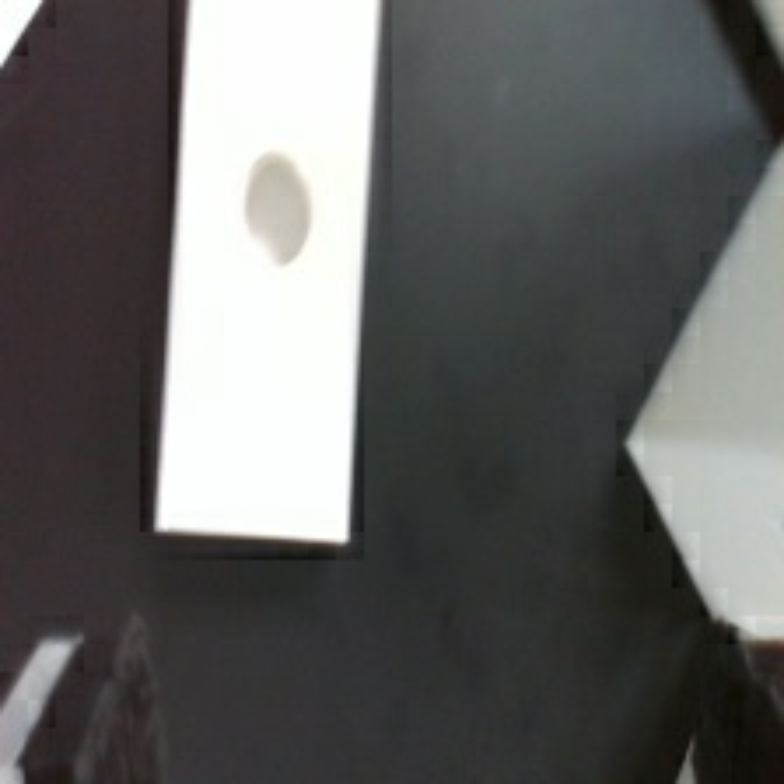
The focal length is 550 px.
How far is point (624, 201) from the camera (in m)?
0.233
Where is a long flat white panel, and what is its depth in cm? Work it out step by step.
Position in the image: (264, 281)
Edge pixels: (173, 266), (361, 278)
Span in pixels = √((361 − 173)² + (278 − 266)²) = 188 px
Actual span ≈ 5.8 cm
Distance = focal length × actual span ÷ span in pixels = 550 × 5.8 ÷ 188 = 17.0 cm
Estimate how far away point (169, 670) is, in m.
0.196
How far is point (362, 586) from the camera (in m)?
0.210
